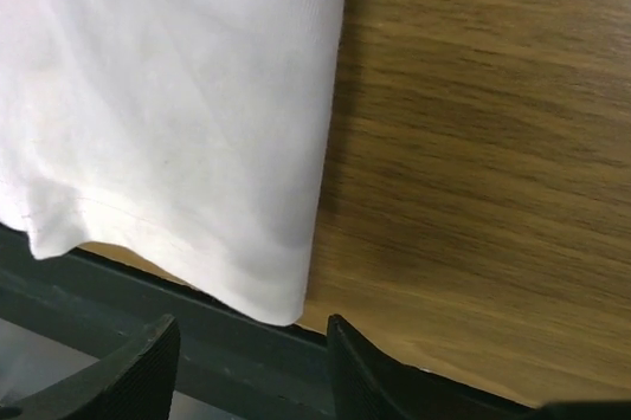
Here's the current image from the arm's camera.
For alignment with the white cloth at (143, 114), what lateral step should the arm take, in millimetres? 30 mm left
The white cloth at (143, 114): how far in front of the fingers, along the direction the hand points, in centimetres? 3.7 cm
